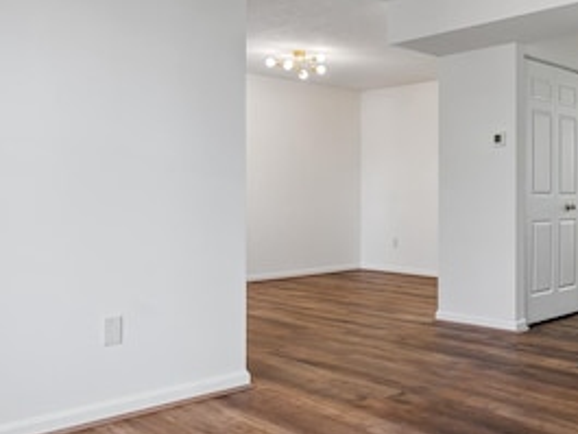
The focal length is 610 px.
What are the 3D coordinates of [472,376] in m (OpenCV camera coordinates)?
(1.08, 0.94, 3.48)

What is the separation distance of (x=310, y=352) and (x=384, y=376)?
2.55 ft

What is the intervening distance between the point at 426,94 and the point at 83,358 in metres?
6.03

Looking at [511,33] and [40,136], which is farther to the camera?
[511,33]

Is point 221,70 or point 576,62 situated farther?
point 576,62

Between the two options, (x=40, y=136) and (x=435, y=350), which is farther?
(x=435, y=350)

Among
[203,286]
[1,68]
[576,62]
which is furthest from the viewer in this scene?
[576,62]

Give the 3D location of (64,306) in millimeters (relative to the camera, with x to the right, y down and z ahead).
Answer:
(-955, 396, 3091)

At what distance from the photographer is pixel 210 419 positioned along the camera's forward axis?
308 cm

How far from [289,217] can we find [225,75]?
4864mm

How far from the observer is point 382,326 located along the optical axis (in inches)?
196

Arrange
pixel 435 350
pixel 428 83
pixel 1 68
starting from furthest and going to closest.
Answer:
1. pixel 428 83
2. pixel 435 350
3. pixel 1 68

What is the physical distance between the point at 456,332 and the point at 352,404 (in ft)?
5.98

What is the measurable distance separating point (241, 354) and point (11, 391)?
1.07 m

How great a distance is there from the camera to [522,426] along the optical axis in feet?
8.72

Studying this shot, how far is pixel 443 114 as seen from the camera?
519 centimetres

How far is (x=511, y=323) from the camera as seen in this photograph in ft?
15.1

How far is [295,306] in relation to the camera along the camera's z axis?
239 inches

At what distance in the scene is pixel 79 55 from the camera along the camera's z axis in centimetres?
310

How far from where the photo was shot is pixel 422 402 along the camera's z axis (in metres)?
3.08

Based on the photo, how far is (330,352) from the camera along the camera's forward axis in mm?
4212

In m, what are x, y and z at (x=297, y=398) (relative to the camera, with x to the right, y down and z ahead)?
(0.07, 0.94, 3.30)

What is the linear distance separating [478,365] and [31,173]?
261cm
